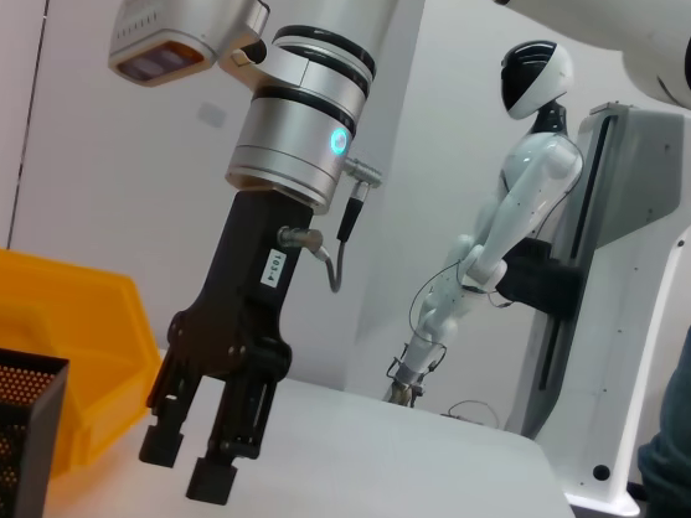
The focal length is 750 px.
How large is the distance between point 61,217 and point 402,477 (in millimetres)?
482

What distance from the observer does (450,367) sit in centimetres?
229.5

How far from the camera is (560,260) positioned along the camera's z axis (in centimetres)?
202.3

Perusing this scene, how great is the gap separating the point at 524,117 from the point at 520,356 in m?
0.704

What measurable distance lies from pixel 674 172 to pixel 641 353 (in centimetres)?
45.6

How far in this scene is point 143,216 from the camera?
0.827 m

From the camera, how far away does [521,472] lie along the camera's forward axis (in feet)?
2.180

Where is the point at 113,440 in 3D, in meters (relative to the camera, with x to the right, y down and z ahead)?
(-0.149, 0.117, 0.484)

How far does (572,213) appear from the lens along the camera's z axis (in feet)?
6.621

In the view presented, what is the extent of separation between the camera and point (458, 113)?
222.5 centimetres

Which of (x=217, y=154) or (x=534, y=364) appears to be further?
(x=534, y=364)

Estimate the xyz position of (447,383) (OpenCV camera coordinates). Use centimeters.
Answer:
(30.6, 37.7, 230.2)

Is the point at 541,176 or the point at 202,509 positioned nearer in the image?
the point at 202,509

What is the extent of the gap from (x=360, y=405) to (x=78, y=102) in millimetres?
444

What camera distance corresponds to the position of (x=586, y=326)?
1975mm

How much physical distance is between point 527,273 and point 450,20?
2.530ft

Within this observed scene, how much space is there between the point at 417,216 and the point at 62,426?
6.228ft

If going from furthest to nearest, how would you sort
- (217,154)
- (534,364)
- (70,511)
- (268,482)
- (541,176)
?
(534,364)
(541,176)
(217,154)
(268,482)
(70,511)

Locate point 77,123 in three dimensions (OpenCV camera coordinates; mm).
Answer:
(-292, -149, 819)

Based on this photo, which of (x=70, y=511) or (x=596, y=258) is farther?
(x=596, y=258)

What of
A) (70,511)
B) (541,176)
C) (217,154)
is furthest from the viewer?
(541,176)

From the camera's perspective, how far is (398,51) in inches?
31.09

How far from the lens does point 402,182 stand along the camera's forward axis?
2.254m
